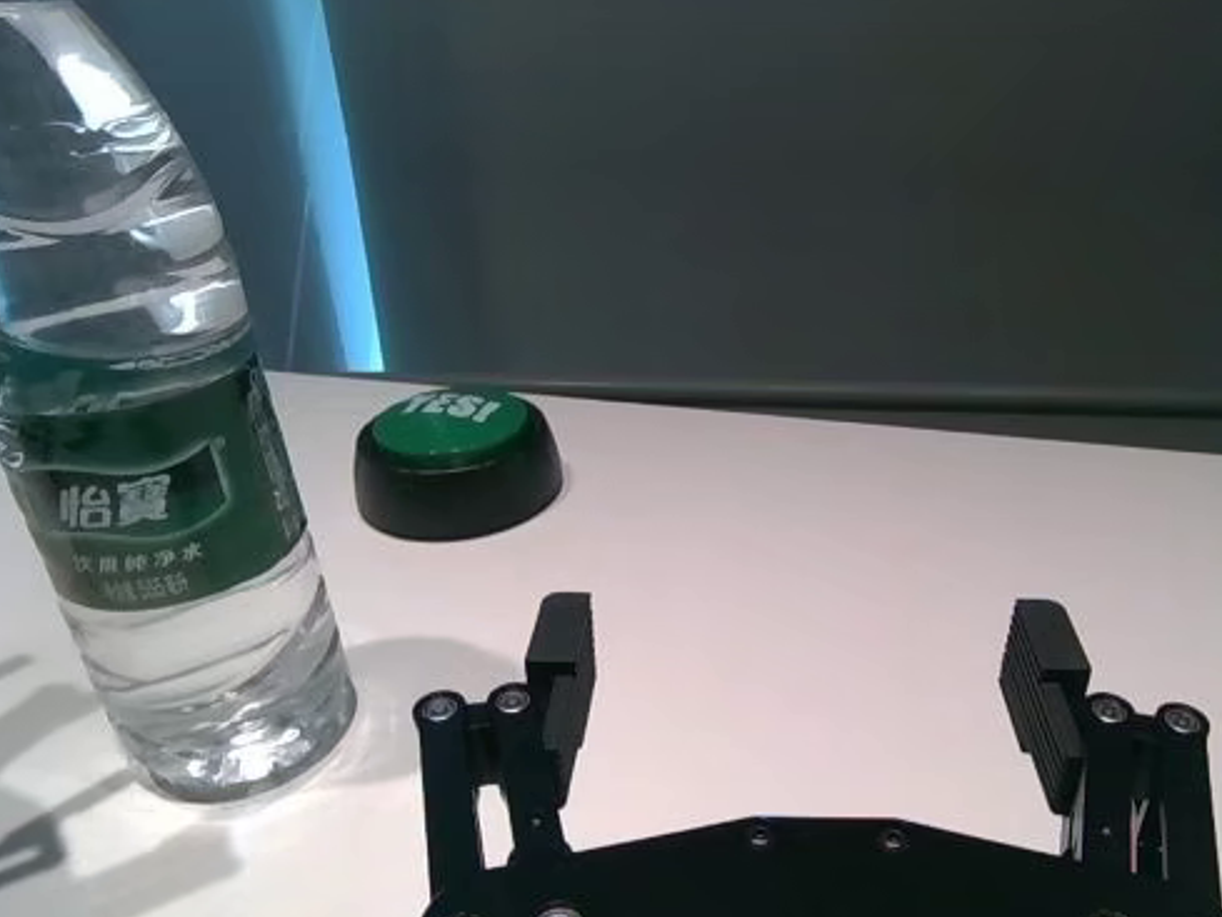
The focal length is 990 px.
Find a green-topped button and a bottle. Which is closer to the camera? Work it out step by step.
Green-topped button: at (456, 460), depth ≈ 38.6 cm
Bottle: at (83, 268), depth ≈ 20.9 cm
Compare the depths: 20.9 < 38.6
Closer: bottle
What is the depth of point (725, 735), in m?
0.301
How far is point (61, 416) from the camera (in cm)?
21.5
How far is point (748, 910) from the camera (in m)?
0.104
